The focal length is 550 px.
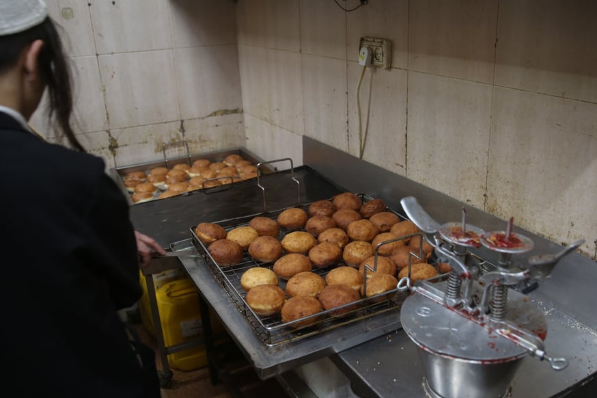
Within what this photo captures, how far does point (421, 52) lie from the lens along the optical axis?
184 centimetres

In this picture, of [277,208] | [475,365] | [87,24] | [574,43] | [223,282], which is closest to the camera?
[475,365]

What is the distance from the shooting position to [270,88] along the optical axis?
9.95 feet

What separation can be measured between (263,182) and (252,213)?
14.6 inches

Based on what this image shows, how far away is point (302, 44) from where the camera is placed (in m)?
2.59

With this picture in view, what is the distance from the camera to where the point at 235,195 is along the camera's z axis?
8.05ft

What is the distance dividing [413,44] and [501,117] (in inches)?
18.0

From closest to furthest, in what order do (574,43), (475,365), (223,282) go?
(475,365) → (574,43) → (223,282)

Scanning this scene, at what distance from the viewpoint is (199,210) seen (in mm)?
2326

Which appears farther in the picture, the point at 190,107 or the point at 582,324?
the point at 190,107

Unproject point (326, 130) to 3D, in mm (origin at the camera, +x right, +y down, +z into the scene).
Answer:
(131, -308, 2521)

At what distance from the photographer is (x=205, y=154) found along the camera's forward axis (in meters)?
3.34

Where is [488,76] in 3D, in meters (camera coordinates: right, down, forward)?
(0.55, -0.35, 1.58)

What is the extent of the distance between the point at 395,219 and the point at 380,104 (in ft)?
1.53

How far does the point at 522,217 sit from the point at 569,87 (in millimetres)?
393

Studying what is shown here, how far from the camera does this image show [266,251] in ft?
5.90

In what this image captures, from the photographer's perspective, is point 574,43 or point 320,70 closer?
point 574,43

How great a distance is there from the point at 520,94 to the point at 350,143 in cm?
95

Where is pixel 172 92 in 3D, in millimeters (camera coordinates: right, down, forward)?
(-720, -608, 3260)

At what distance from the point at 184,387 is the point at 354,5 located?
179cm

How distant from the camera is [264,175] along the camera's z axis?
265 centimetres

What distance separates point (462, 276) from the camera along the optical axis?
108 cm

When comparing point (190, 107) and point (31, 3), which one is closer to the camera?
point (31, 3)
